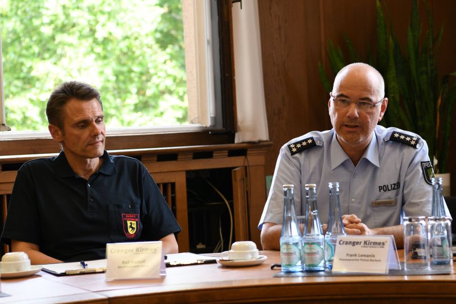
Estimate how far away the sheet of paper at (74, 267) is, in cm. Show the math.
Endpoints: (42, 270), (106, 264)
Real span: about 16.7 cm
Span in the image = sqrt((106 - 42)^2 + (270 - 264)^2) = 64 px
Focal length: about 1360 px
Depth = focal length * real span / span in the image = 1360 * 16.7 / 64 = 354.9 cm
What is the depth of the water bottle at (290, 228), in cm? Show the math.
Endpoints: (289, 184), (291, 272)
Real span: about 21.4 cm
Span in the image = sqrt((291 - 289)^2 + (272 - 184)^2) = 88 px
Depth = focal length * real span / span in the image = 1360 * 21.4 / 88 = 330.7 cm
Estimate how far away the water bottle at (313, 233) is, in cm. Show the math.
Endpoints: (311, 183), (314, 271)
Real span: about 21.1 cm
Span in the image = sqrt((314 - 311)^2 + (271 - 183)^2) = 88 px
Depth = focal length * real span / span in the image = 1360 * 21.1 / 88 = 326.1 cm
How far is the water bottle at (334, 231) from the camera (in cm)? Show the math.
Endpoints: (337, 182), (330, 270)
Real span: about 21.6 cm
Span in the image = sqrt((337 - 330)^2 + (270 - 182)^2) = 88 px
Depth = focal length * real span / span in the image = 1360 * 21.6 / 88 = 333.8 cm
